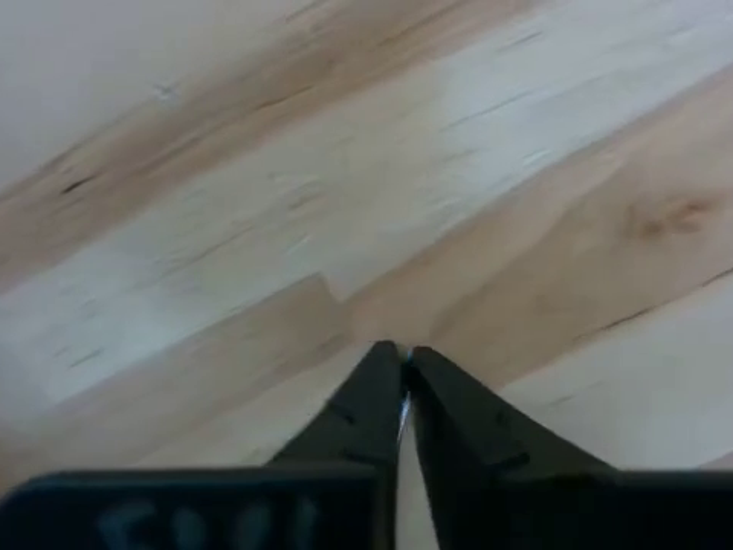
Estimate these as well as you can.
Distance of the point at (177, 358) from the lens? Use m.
0.112 m
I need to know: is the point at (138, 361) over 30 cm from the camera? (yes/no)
no
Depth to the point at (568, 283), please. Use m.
0.107 m
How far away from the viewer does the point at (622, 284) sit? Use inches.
4.2 in
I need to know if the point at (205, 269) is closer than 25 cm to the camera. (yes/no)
yes
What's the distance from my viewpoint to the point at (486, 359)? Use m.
0.113 m
